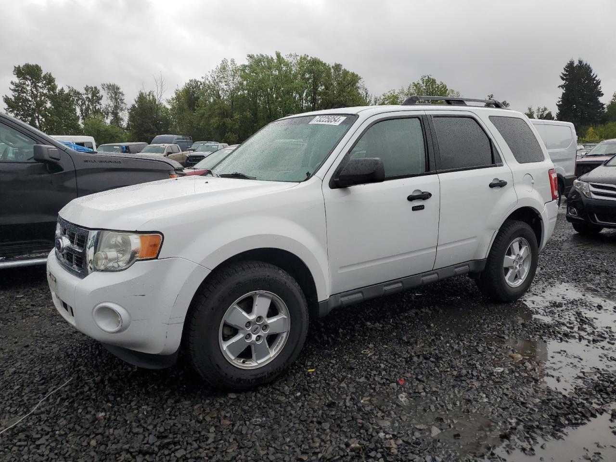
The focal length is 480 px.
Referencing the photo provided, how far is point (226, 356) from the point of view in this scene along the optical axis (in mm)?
2875

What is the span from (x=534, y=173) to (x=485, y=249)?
100 centimetres

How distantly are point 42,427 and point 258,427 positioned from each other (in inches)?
46.6

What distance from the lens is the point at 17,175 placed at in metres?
5.06

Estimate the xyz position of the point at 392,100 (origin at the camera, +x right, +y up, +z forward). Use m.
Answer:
(11.41, 17.65, 64.81)

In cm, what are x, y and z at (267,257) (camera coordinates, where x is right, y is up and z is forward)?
(-26, -17, 312)

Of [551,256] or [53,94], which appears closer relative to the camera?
[551,256]

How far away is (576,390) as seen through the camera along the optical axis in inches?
121

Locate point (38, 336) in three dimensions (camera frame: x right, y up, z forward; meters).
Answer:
(-2.19, -0.86, 3.90)

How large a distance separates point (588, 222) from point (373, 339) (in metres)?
6.01

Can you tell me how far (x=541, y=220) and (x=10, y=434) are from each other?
4585 millimetres

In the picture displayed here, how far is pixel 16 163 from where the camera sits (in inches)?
200

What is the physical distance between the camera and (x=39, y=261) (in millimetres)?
4891

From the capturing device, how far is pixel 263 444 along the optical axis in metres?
2.50

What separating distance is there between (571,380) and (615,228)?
661 cm

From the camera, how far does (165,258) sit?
8.62 ft

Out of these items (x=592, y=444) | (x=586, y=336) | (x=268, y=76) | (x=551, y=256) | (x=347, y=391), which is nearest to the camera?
(x=592, y=444)

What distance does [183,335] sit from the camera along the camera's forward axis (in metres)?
2.81

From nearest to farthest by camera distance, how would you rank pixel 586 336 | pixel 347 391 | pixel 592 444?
pixel 592 444 < pixel 347 391 < pixel 586 336

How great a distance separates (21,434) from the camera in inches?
101

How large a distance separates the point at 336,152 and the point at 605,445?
2.34 m

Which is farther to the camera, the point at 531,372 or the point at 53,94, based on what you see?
the point at 53,94

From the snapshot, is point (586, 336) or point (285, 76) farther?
point (285, 76)
